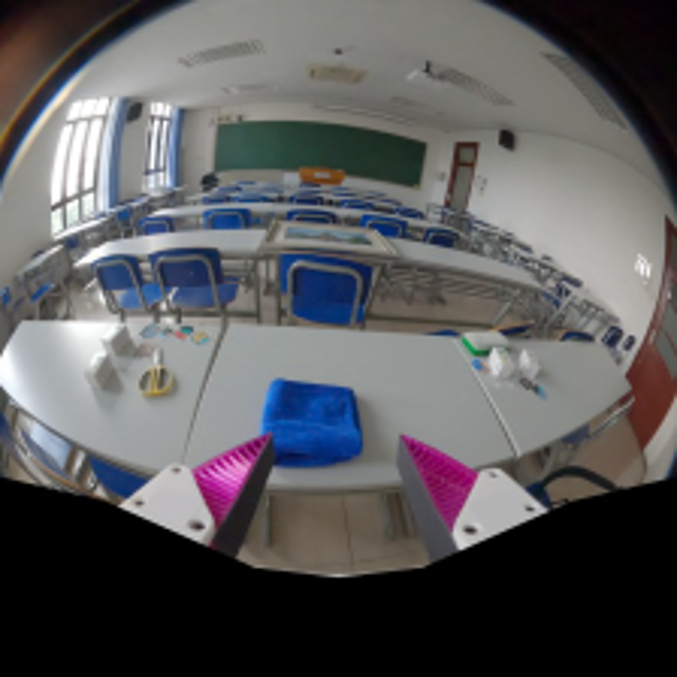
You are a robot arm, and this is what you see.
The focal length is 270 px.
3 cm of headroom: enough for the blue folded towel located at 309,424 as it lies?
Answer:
Nope.
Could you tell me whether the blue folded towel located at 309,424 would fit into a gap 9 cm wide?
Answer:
Nope.
